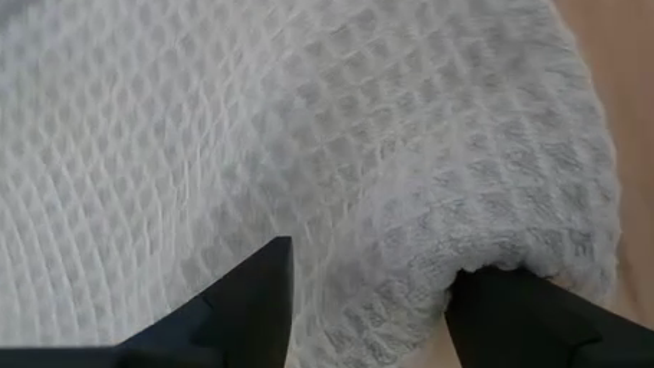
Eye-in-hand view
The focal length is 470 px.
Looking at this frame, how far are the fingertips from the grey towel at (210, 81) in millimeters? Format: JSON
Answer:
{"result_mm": 67}
